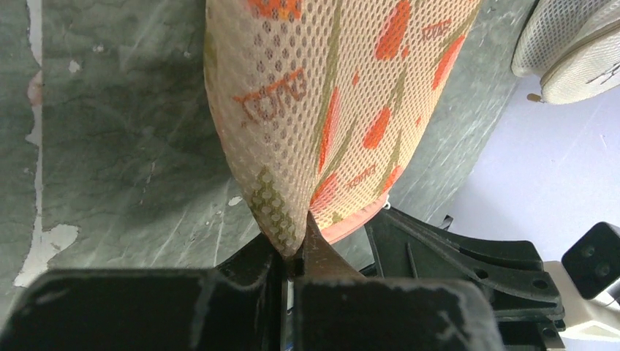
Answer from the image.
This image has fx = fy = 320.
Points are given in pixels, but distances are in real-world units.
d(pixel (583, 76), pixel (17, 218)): 0.501 meters
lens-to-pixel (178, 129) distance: 0.129 meters
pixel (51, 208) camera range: 0.110 meters
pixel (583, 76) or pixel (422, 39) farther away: pixel (583, 76)
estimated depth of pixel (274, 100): 0.086 meters
